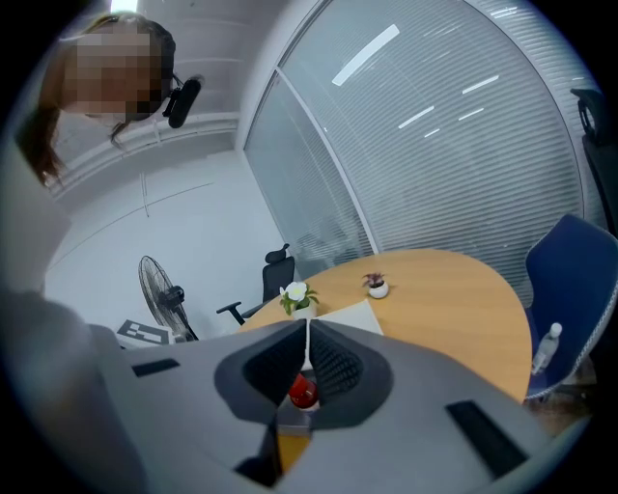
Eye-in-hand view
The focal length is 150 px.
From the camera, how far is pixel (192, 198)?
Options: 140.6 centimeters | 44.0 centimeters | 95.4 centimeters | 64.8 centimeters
140.6 centimeters
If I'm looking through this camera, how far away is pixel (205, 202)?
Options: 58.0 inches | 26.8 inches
58.0 inches
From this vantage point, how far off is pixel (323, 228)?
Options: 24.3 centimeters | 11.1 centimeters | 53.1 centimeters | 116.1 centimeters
116.1 centimeters
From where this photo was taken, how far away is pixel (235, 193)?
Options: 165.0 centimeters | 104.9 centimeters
165.0 centimeters
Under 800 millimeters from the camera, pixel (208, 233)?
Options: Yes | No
No
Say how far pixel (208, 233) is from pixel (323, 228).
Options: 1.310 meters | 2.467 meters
1.310 meters
